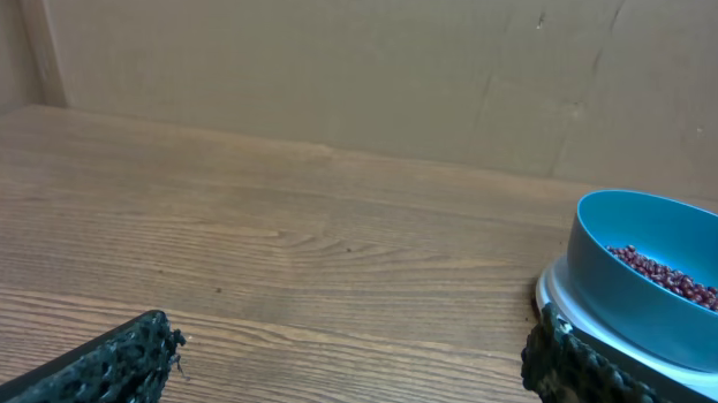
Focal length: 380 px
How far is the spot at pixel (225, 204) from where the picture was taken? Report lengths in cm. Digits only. 42.7
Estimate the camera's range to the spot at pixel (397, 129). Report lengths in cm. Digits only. 59.5
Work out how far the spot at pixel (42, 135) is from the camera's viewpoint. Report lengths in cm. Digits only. 51.7
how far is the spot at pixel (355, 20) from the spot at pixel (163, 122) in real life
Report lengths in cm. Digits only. 34.9
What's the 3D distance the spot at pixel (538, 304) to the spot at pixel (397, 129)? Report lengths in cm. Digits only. 34.8
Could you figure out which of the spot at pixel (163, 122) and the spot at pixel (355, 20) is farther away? spot at pixel (163, 122)
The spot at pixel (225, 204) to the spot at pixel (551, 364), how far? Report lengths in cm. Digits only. 39.5
